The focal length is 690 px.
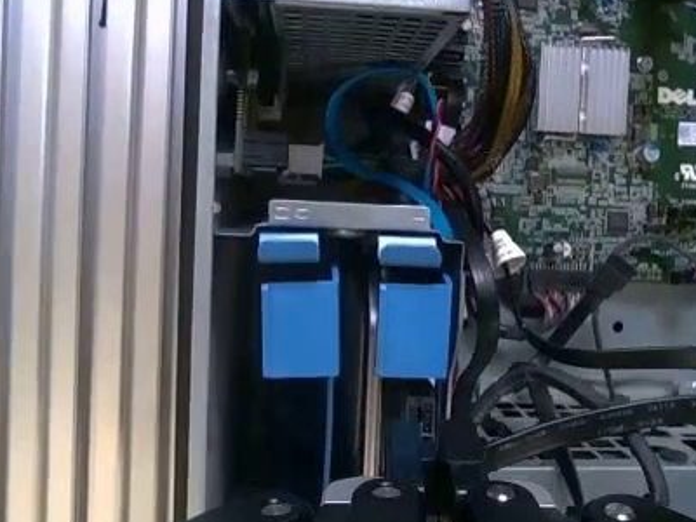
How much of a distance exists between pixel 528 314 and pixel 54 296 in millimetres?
228

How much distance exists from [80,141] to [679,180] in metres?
0.29

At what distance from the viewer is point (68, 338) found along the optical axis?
13.37 inches

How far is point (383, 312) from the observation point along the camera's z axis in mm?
187

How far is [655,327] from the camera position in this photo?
34.8 cm

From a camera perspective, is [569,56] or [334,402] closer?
[334,402]

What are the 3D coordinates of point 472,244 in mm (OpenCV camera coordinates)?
(42, -6, 228)

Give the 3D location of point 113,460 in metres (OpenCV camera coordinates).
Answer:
(-0.115, 0.098, 0.346)

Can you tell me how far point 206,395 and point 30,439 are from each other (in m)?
0.21

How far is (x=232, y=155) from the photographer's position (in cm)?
19.3

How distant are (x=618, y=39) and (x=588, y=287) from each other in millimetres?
120

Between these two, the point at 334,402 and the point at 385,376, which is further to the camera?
the point at 334,402

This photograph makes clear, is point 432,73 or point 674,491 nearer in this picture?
point 674,491

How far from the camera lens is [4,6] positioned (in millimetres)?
326

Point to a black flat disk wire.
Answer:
[649, 362]

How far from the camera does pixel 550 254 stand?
324 mm

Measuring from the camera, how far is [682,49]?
12.71 inches

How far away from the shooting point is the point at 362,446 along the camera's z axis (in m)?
0.20
